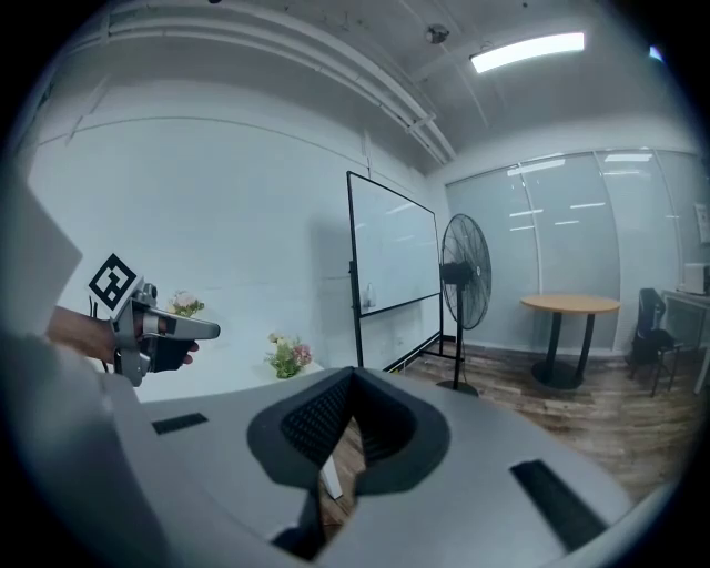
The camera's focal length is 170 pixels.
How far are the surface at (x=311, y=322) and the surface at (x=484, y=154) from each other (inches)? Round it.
Around 120 inches.

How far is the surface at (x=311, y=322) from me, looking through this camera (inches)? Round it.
42 inches from the camera.

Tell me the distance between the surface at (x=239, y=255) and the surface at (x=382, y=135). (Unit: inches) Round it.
About 89 inches, straight-line.

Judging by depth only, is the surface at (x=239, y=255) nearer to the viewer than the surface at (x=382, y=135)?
Yes.

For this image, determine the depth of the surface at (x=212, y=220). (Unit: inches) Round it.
About 27 inches.

